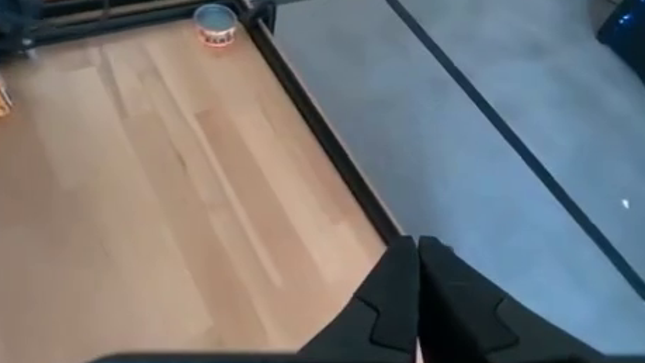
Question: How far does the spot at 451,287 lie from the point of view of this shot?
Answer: 2.9 in

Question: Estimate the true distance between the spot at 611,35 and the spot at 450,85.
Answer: 47.5 in

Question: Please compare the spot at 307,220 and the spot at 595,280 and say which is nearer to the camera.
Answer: The spot at 307,220

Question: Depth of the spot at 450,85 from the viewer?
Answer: 81.8 in

